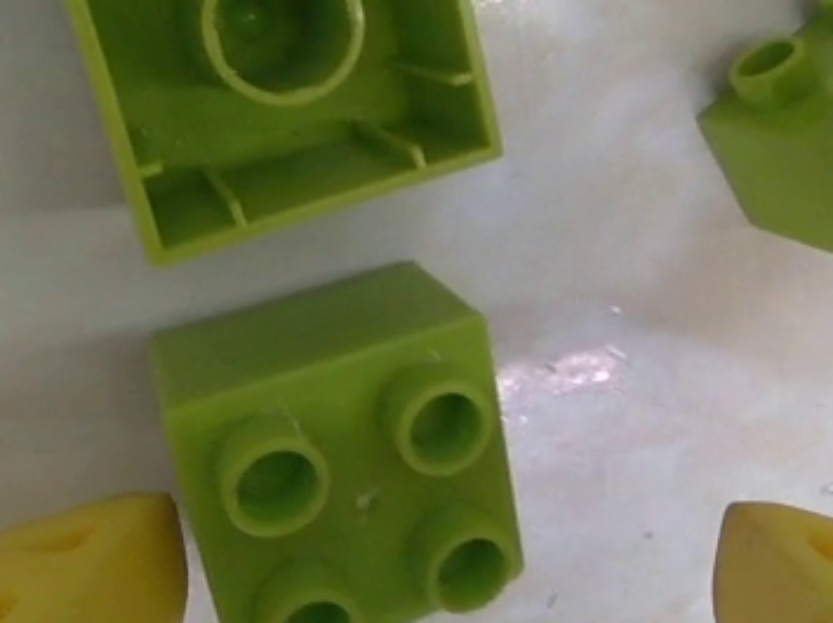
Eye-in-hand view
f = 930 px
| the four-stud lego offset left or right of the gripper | Left 0.011 metres |
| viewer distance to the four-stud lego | 0.087 metres |
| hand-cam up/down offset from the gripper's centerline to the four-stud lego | Up 0.011 metres |
